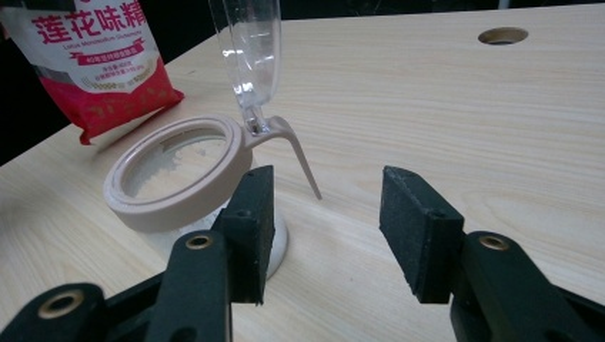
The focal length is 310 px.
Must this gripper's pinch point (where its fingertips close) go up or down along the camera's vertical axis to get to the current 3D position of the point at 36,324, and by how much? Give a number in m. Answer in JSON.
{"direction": "down", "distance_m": 0.018}

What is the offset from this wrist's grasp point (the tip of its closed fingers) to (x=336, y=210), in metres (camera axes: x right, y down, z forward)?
(0.017, 0.023, 0.119)

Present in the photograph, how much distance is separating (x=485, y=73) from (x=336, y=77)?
163 millimetres

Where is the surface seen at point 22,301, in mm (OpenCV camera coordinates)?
(-221, 104, 244)

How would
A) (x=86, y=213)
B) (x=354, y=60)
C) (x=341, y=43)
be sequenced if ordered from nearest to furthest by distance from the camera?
(x=86, y=213)
(x=354, y=60)
(x=341, y=43)

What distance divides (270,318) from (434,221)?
0.479 feet

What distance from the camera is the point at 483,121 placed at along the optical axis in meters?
0.262

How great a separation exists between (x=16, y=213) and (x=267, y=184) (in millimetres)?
401

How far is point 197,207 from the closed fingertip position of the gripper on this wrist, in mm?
66

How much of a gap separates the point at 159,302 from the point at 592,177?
258 millimetres

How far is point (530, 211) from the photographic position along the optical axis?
0.192m

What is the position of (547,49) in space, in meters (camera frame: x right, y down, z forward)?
(0.254, -0.126, 0.319)

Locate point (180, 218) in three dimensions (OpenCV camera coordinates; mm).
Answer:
(-56, 22, 144)

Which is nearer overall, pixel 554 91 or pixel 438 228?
pixel 438 228

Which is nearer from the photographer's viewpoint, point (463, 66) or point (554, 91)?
point (554, 91)

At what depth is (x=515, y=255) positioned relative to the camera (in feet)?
0.205

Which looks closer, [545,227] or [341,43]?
[545,227]

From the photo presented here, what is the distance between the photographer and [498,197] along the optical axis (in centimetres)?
20.5

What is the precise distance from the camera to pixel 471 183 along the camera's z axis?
21.9 cm

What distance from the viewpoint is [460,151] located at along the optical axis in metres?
0.243

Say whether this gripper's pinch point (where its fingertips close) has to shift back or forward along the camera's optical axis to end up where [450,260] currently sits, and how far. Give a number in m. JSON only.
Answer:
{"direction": "back", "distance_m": 0.040}

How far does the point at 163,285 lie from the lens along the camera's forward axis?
5.5cm

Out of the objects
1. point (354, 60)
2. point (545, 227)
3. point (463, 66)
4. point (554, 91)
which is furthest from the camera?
point (354, 60)

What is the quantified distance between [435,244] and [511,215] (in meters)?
0.158

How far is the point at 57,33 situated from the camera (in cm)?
31.3

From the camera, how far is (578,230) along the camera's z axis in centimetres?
17.7

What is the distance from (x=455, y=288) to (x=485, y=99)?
26.7 centimetres
